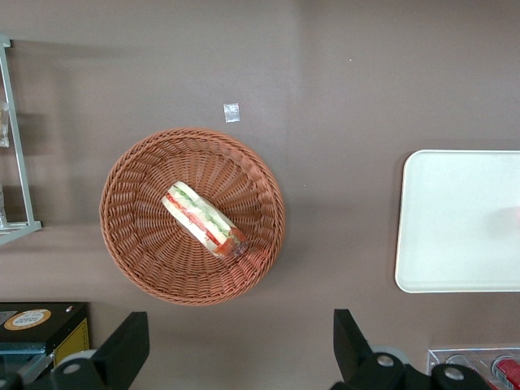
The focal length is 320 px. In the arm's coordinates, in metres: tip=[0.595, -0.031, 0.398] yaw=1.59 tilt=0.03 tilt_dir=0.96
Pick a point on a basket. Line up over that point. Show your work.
Basket: pixel (137, 252)
Where the gripper would land: (248, 189)
Offset right in the picture ≈ -0.193 m
Offset up in the picture ≈ -0.103 m
Picture right, in the arm's axes = (cos(yaw), sin(yaw)) = (cos(1.59), sin(1.59)) = (-0.019, 1.000)
Picture up, in the arm's axes = (-sin(yaw), cos(yaw)) = (-1.000, -0.019)
Move = offset right × picture right + offset up × picture up = -0.193 × (-0.019, 1.000) + (-0.103) × (-1.000, -0.019) = (0.107, -0.191) m
New position = tip + move = (0.595, -0.031) + (0.107, -0.191) = (0.702, -0.222) m
Length of the move = √(0.107² + (-0.191)²) = 0.219 m
Lined up before the move (within 0.02 m)? 0.219 ≥ 0.02, so no
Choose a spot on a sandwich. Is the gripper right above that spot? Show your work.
Sandwich: pixel (202, 221)
Where the gripper would land: (248, 189)
Offset right in the picture ≈ -0.066 m
Offset up in the picture ≈ -0.033 m
Picture right, in the arm's axes = (cos(yaw), sin(yaw)) = (cos(1.59), sin(1.59)) = (-0.019, 1.000)
Picture up, in the arm's axes = (-sin(yaw), cos(yaw)) = (-1.000, -0.019)
Move = offset right × picture right + offset up × picture up = -0.066 × (-0.019, 1.000) + (-0.033) × (-1.000, -0.019) = (0.034, -0.065) m
New position = tip + move = (0.595, -0.031) + (0.034, -0.065) = (0.629, -0.096) m
Length of the move = √(0.034² + (-0.065)²) = 0.073 m
Lined up (within 0.02 m)? 0.073 ≥ 0.02, so no
